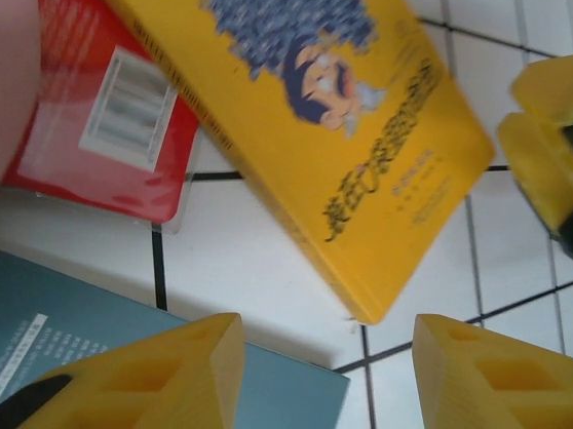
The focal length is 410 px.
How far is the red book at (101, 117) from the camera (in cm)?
15.3
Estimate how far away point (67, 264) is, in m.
0.143
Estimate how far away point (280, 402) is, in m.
0.169
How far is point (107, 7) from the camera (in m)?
0.151
